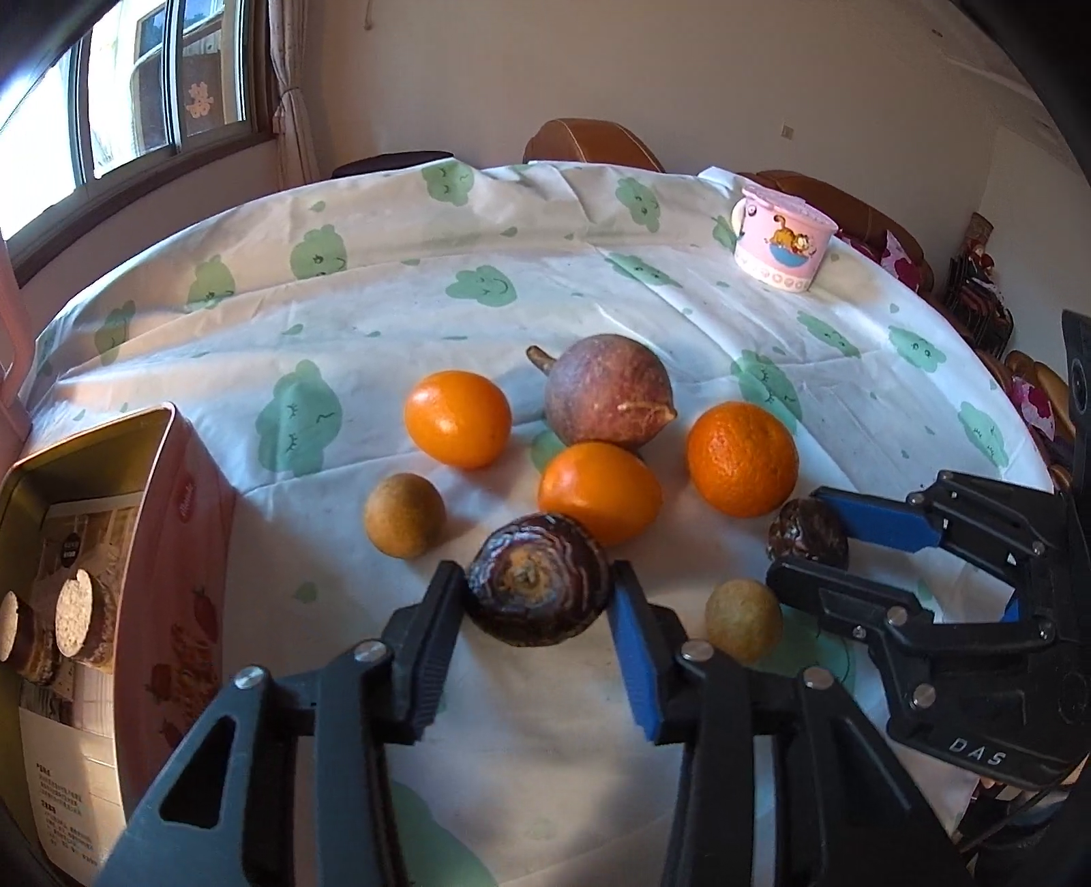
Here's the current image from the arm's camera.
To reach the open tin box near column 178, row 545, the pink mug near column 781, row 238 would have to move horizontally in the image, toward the left.
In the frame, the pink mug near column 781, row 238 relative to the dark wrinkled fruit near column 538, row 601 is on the right.
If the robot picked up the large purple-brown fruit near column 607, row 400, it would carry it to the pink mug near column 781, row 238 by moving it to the right in the frame.
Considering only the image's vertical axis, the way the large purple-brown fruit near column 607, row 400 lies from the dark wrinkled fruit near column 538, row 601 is up.
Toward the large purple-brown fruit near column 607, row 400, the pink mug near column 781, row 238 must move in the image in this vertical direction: down.
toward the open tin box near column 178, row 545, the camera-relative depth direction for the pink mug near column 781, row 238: closer
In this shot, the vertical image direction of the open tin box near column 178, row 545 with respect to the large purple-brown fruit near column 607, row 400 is down.
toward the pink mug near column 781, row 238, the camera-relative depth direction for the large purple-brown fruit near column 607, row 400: farther
